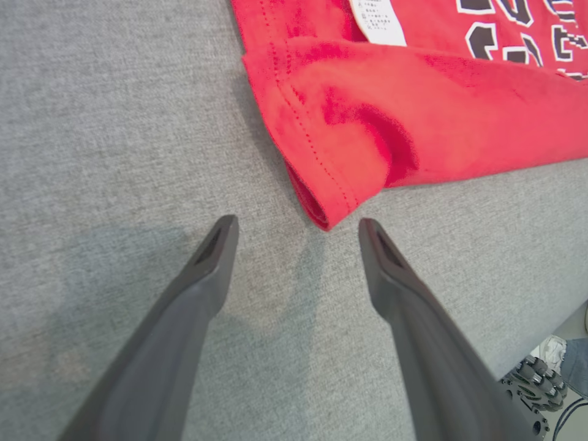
Quick sanity check: pixel 241,15 more than 0.24 meters out from the camera?
(A) Yes
(B) No
(B)
Range to pixel 489,225?
(A) 0.092 meters
(B) 0.174 meters
(B)
Where along the depth axis is pixel 343,323, counting from the camera?
(A) 0.135 meters
(B) 0.091 meters
(A)
Does pixel 0,381 or pixel 403,36 sit farther from the camera?
(A) pixel 403,36
(B) pixel 0,381
(A)
Estimate how far from the lens pixel 78,311 is.
(A) 0.038 meters
(B) 0.059 meters
(C) 0.093 meters
(D) 0.024 meters
(C)
Could you estimate how far pixel 327,73 is from the camera?
(A) 0.117 meters
(B) 0.183 meters
(A)
